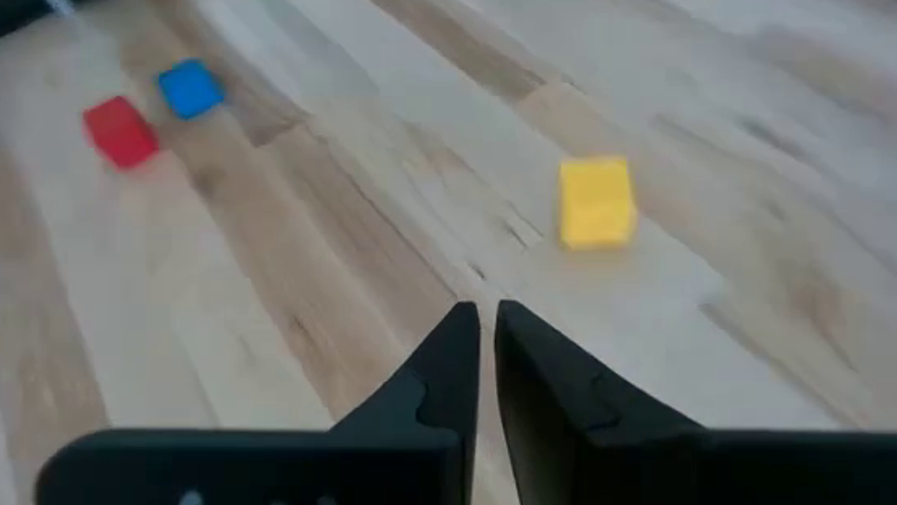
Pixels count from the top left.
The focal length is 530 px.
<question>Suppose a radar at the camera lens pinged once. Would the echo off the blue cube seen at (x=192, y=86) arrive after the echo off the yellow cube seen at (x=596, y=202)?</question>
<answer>yes</answer>
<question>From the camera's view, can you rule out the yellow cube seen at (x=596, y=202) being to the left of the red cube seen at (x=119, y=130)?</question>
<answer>yes</answer>
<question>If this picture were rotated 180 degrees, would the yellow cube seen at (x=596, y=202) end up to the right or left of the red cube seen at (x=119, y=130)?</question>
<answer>left</answer>
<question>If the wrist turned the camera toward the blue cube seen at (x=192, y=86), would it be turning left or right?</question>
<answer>left</answer>
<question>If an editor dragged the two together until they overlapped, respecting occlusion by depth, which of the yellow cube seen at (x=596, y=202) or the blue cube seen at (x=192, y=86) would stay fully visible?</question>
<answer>the yellow cube</answer>
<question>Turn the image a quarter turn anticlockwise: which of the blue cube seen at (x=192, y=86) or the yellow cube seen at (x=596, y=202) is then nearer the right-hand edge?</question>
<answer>the yellow cube</answer>
